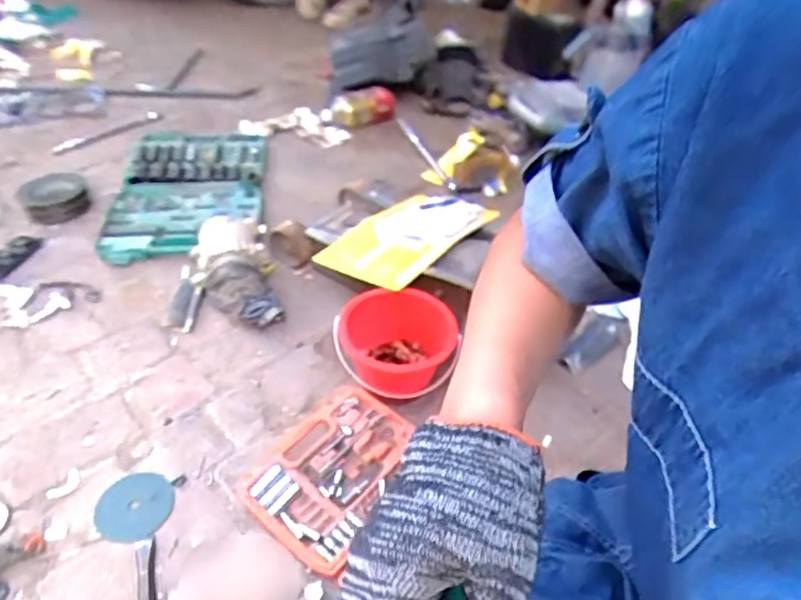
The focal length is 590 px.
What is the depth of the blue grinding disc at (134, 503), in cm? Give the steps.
Opposite edges: (94, 507), (173, 507)
Real span ~ 10.8 cm
Span in pixels = 173 - 94 = 79 px
Distance = focal length * real span / span in pixels = 590 * 10.8 / 79 = 80.7 cm
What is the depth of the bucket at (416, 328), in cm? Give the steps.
Opposite edges: (332, 336), (461, 336)
Real span ~ 21.2 cm
Span in pixels = 461 - 332 = 129 px
Distance = focal length * real span / span in pixels = 590 * 21.2 / 129 = 97.0 cm
